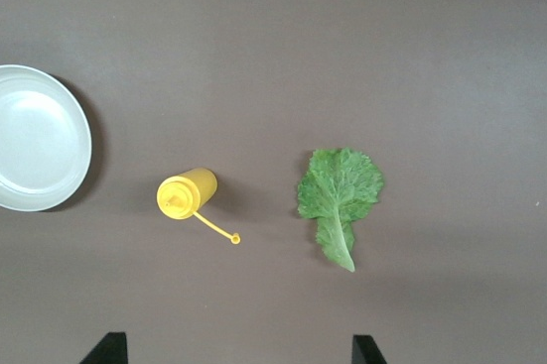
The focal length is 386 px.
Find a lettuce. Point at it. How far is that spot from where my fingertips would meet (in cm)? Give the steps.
Where the fingertips would meet: at (243, 343), depth ≈ 16.4 cm
Lettuce: at (339, 197), depth ≈ 53.2 cm
Ahead = object depth - fingertip depth = 53.2 - 16.4 = 36.8 cm
Right of the fingertips ≈ 10.8 cm
Down from the fingertips ≈ -6.8 cm
Distance = sqrt(ahead^2 + right^2 + down^2) = sqrt(36.8^2 + 10.8^2 + (-6.8)^2) = 39.0 cm
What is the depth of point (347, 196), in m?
0.532
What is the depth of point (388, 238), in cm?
56.6
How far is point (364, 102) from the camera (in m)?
0.532
